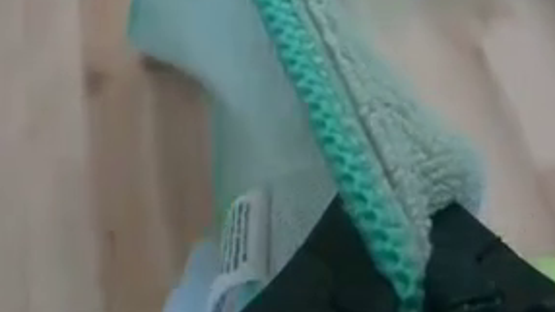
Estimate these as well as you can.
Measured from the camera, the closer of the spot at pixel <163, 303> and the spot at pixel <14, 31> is the spot at pixel <163, 303>.
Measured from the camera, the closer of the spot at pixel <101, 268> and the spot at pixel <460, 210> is the spot at pixel <460, 210>.
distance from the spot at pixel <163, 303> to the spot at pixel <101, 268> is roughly 1.9 inches
